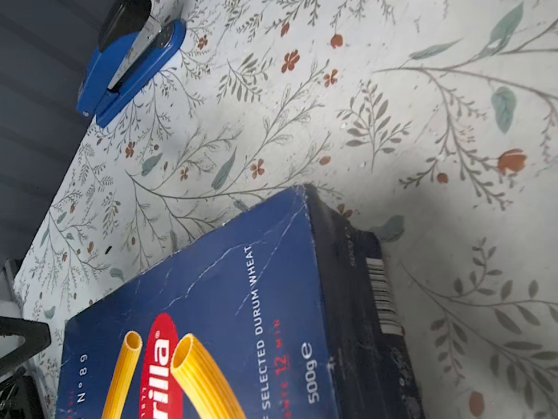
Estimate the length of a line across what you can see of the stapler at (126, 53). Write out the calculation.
Physical span ≈ 13.1 cm
Opposite edges: (85, 116), (151, 17)
Span in pixels = √((151 - 85)² + (116 - 17)²) = 119 px
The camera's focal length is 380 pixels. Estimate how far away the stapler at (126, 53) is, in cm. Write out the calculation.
Distance = focal length · physical span / span in pixels = 380 · 13.1 / 119 = 41.8 cm
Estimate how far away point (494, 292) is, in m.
0.17
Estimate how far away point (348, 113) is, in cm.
24.0
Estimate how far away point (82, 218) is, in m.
0.43
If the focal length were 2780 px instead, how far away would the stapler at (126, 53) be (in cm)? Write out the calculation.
Distance = focal length · physical span / span in pixels = 2780 · 13.1 / 119 = 306.0 cm
